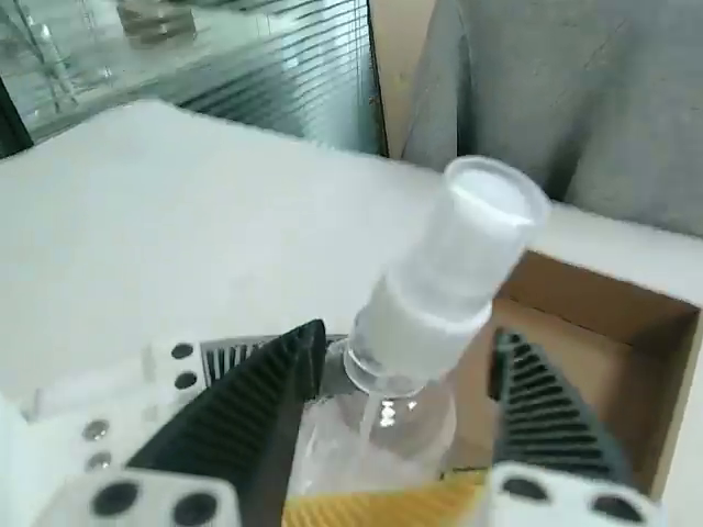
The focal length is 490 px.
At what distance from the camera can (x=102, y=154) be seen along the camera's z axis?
61.8cm

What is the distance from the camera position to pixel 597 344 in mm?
353

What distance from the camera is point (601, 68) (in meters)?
0.404

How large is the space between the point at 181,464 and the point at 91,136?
68.8cm

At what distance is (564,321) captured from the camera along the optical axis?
0.370 m

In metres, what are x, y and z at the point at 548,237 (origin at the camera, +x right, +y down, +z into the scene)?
(0.175, -0.024, 0.463)

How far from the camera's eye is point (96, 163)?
60.0cm

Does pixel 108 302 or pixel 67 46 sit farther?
pixel 67 46

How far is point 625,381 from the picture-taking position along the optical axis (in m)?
0.328

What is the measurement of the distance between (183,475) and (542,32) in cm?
44.7

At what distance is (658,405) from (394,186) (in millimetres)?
320

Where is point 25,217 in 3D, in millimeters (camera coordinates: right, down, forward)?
(-349, -48, 517)

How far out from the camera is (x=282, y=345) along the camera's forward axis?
11.7cm

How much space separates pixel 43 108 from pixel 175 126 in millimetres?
268

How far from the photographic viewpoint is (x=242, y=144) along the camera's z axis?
622 mm

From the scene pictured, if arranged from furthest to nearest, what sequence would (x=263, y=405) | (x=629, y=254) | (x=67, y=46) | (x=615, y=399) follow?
(x=67, y=46) > (x=629, y=254) > (x=615, y=399) > (x=263, y=405)

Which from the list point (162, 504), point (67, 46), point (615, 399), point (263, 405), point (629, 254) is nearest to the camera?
point (162, 504)

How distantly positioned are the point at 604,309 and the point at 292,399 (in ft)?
0.993

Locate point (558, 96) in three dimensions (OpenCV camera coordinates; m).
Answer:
(0.173, -0.147, 0.435)

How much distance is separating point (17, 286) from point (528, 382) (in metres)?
0.473

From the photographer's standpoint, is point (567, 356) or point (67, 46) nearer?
point (567, 356)

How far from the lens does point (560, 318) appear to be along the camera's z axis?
372 millimetres

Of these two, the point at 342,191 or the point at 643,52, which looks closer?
the point at 643,52
